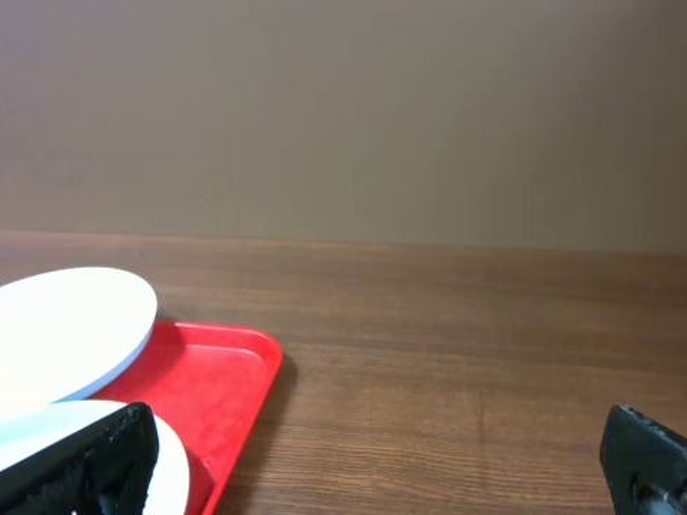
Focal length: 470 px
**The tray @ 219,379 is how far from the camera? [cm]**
About 38.1 cm.

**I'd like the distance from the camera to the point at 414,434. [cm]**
Roughly 32.6 cm from the viewpoint.

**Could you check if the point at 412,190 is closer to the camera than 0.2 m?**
no

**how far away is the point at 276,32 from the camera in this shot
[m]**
It's 0.522 m away.

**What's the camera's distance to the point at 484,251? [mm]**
About 589 mm from the camera.

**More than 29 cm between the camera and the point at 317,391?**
yes

